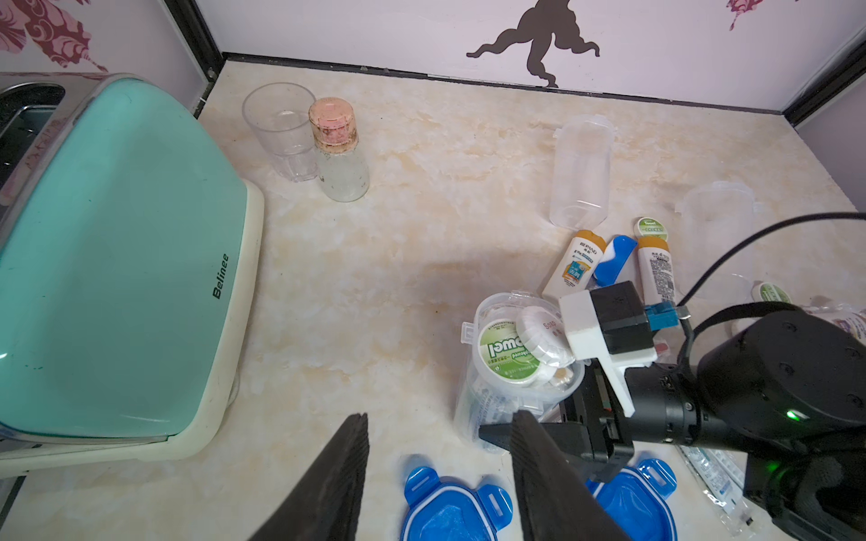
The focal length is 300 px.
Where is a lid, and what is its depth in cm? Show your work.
Pixel: (332, 113)
Endpoints: (312, 129), (355, 121)
Size in the image = sqrt((355 - 312)^2 + (129 - 121)^2) = 44 px
Actual size ≈ 4.5 cm
Depth = focal length * actual size / size in the image = 300 * 4.5 / 44 = 30.7 cm
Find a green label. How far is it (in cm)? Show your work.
Pixel: (506, 355)
Endpoints: (486, 364), (522, 343)
Size in the image = sqrt((522 - 486)^2 + (364 - 343)^2) = 42 px
Actual size ≈ 2.8 cm
Depth = focal length * actual size / size in the image = 300 * 2.8 / 42 = 20.0 cm
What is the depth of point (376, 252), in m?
0.39
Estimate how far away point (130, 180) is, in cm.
20.2
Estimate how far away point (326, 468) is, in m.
0.07
